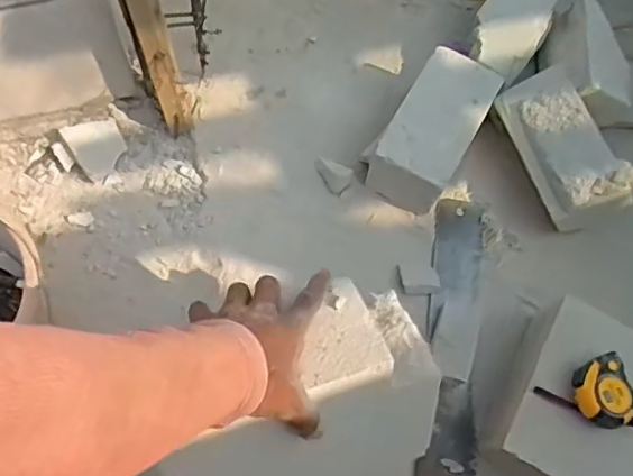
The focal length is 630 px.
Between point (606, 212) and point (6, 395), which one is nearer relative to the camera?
point (6, 395)

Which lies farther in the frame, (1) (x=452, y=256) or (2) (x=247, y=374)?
(1) (x=452, y=256)

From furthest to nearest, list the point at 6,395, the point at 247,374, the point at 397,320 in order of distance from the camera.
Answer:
the point at 397,320 → the point at 247,374 → the point at 6,395

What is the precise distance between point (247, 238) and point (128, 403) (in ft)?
1.64

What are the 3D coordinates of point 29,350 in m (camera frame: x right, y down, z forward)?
(-0.135, 0.053, 0.298)

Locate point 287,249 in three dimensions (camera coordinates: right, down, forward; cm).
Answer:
(-3.7, 1.5, 82.4)

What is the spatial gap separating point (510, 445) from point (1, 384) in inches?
21.48

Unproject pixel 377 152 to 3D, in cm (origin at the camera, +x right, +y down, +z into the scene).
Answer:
(7.7, -10.8, 79.4)

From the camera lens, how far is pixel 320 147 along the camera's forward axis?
877 mm

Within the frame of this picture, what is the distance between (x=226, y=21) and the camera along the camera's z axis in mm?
929

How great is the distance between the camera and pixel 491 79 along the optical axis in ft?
2.73

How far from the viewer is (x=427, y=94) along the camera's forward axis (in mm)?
817

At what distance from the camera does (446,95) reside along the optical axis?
815 millimetres

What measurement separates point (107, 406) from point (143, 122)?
2.078 feet

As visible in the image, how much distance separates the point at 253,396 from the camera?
42.3 cm

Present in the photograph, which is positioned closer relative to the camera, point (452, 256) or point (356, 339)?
point (356, 339)

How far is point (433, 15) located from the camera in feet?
3.18

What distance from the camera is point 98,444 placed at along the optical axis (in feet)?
1.08

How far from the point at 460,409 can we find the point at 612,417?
0.17 m

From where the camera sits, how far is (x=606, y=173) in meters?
0.76

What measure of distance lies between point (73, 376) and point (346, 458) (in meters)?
0.48

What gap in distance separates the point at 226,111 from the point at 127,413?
0.62 metres

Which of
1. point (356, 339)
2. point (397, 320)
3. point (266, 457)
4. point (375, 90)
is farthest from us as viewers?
point (375, 90)
